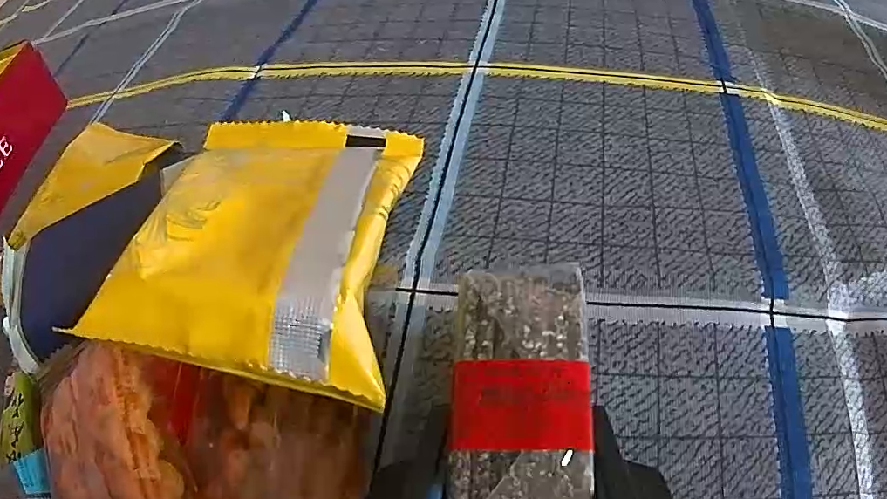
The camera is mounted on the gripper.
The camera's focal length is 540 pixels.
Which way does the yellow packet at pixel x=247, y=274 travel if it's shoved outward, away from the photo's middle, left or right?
left
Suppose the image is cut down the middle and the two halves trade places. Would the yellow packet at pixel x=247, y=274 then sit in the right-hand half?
yes
